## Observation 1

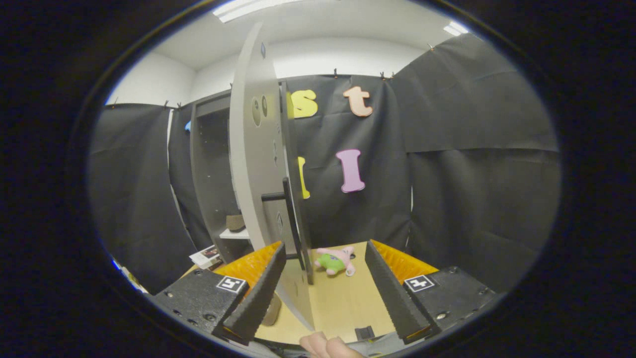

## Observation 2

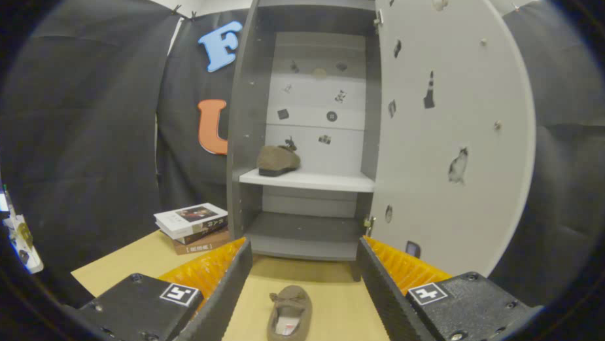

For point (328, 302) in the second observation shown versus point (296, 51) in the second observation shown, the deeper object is point (296, 51) in the second observation shown.
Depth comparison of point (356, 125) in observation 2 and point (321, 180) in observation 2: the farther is point (356, 125) in observation 2.
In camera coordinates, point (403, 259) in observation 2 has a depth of 4.2 in.
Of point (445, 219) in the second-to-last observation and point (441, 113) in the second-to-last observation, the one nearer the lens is point (441, 113) in the second-to-last observation.
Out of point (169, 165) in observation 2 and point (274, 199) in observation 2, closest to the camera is point (274, 199) in observation 2.
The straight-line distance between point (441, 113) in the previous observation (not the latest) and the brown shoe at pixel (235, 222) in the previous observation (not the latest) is 43.3 in.
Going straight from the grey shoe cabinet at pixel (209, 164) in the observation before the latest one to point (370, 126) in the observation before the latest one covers 36.6 in.
